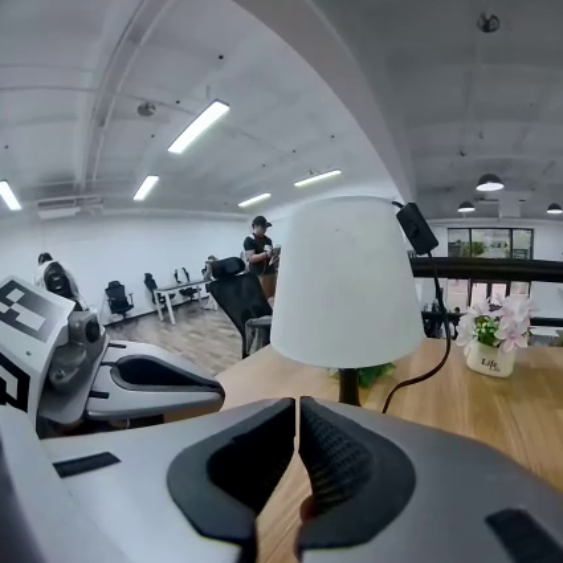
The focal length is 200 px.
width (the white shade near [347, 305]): 0.162 m
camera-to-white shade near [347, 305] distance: 0.198 m
